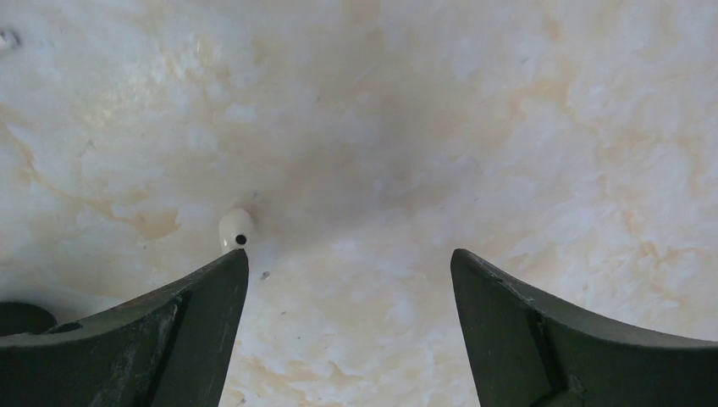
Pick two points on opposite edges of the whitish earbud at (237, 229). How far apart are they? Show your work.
Actual size ≈ 1.7 cm
Edges: (219, 233), (253, 226)
Size in the image = √((253 - 219)² + (233 - 226)²) = 35 px
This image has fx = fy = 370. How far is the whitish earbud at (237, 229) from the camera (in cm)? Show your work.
Depth = focal length × actual size / size in the image = 370 × 1.7 / 35 = 18.0 cm
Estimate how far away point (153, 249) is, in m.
0.174
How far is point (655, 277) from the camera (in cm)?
26.8
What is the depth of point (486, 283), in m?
0.109
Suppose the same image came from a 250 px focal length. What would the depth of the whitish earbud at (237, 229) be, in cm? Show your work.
Depth = focal length × actual size / size in the image = 250 × 1.7 / 35 = 12.1 cm
